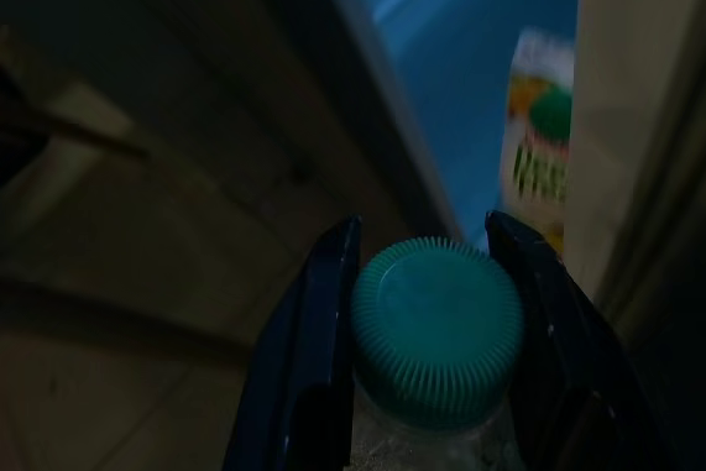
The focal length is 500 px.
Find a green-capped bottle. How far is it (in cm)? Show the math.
Location: (434, 331)
Edge pixels: (355, 359), (516, 359)
Apparent span = 516 - 355 = 161 px
Actual span ≈ 2.6 cm
Depth = focal length · actual span / apparent span = 500 · 2.6 / 161 = 8.1 cm
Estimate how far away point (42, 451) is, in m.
0.81
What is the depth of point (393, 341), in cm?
7.8
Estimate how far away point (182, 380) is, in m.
0.80
